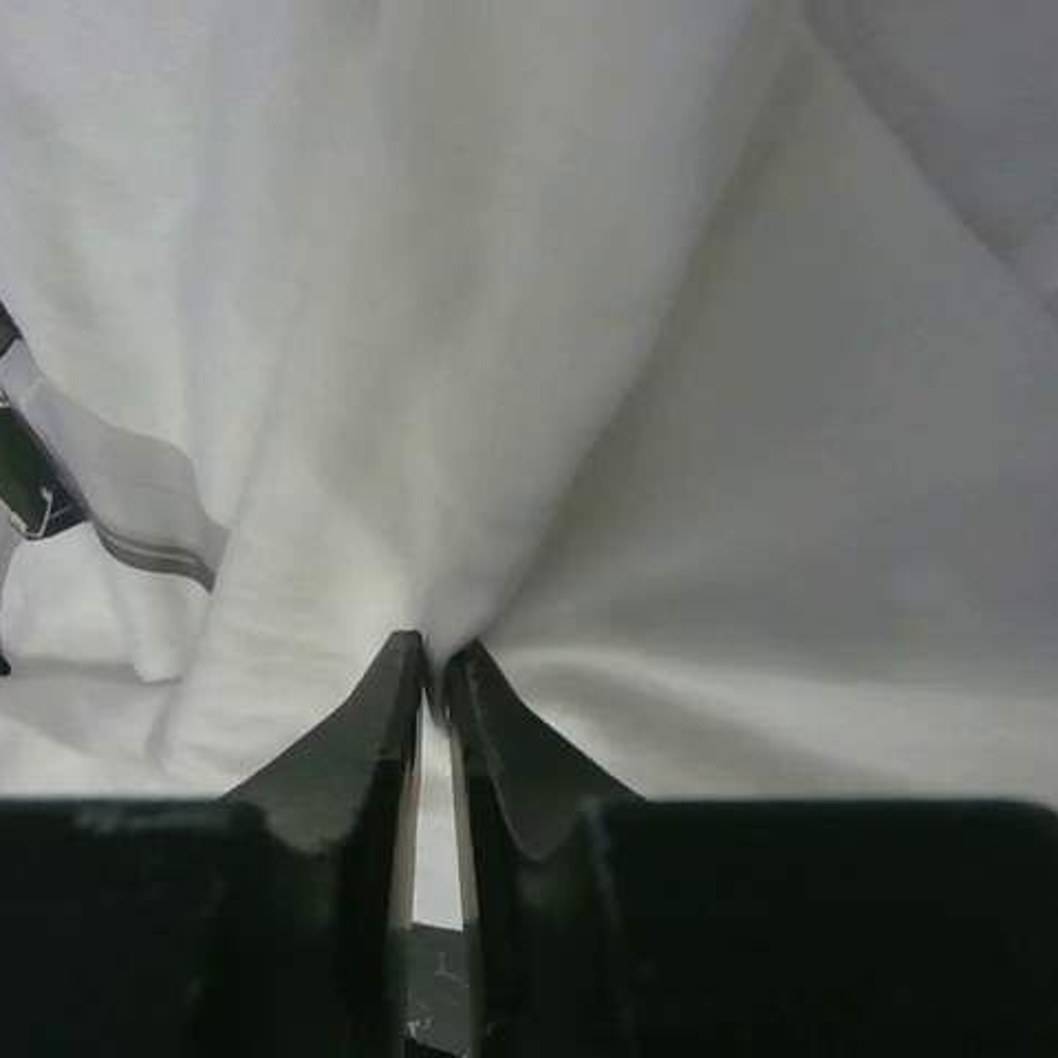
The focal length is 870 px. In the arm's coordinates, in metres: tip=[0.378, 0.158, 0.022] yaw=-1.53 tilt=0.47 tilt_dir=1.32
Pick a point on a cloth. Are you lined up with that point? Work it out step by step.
Cloth: pixel (362, 254)
Going straight down, the gripper lands at: (449, 624)
Offset right in the picture: about -0.013 m
Offset up in the picture: about 0.066 m
Picture right, in the arm's axes = (cos(yaw), sin(yaw)) = (cos(-1.53), sin(-1.53)) = (0.041, -0.999)
Picture up, in the arm's axes = (-sin(yaw), cos(yaw)) = (0.999, 0.041)
Move = offset right * picture right + offset up * picture up = -0.013 * (0.041, -0.999) + 0.066 * (0.999, 0.041) = (0.065, 0.016) m
Target = tip + move = (0.378, 0.158) + (0.065, 0.016) = (0.443, 0.174) m
Distance to move = sqrt(0.065^2 + 0.016^2) = 0.067 m
Lined up (within 0.02 m)? 0.067 >= 0.02, so no
